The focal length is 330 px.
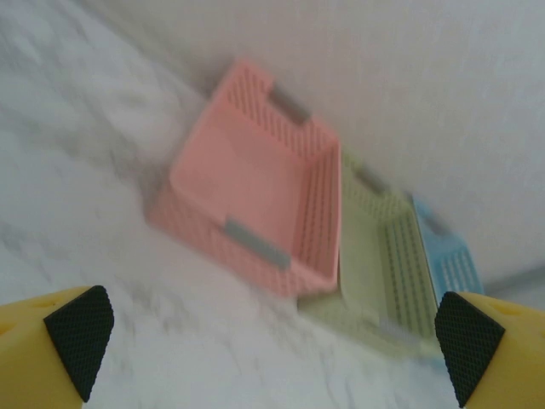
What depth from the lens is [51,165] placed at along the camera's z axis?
0.311m

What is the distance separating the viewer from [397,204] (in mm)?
631

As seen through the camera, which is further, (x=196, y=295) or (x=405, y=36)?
(x=405, y=36)

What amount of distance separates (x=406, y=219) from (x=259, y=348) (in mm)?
395

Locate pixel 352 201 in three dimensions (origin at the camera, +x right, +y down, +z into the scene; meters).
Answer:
(0.154, -0.004, 0.631)

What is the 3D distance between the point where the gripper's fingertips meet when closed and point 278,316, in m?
0.320

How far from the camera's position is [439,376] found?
55.6 cm

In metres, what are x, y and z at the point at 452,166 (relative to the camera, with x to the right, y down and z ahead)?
(0.335, -0.069, 0.609)

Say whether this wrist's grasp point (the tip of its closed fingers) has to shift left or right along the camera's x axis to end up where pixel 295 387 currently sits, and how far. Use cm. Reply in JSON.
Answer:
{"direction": "right", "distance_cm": 2.6}

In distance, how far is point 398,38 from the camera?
458 millimetres

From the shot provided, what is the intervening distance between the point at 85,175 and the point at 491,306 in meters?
0.349

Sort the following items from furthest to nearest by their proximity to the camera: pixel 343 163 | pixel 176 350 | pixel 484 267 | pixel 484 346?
1. pixel 484 267
2. pixel 343 163
3. pixel 176 350
4. pixel 484 346

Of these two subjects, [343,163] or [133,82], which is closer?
[133,82]

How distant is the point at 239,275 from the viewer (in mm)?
385

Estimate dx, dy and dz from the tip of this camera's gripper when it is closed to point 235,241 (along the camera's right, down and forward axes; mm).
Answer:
(-34, 6, 217)

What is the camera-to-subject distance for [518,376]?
6.6 centimetres

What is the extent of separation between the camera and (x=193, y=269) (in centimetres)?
35.5

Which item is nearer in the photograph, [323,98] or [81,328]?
[81,328]

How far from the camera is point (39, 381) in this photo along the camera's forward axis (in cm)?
7.0

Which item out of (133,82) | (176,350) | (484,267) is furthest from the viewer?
(484,267)

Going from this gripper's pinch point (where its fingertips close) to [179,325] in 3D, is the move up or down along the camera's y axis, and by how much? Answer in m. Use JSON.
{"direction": "down", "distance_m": 0.086}

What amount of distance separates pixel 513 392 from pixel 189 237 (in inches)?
12.15

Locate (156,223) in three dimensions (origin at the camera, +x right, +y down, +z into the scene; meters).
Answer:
(-0.118, 0.020, 0.342)

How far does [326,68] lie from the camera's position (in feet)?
1.647

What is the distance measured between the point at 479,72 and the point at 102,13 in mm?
547

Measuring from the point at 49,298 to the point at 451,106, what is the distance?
22.99 inches

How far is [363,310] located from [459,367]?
0.990 ft
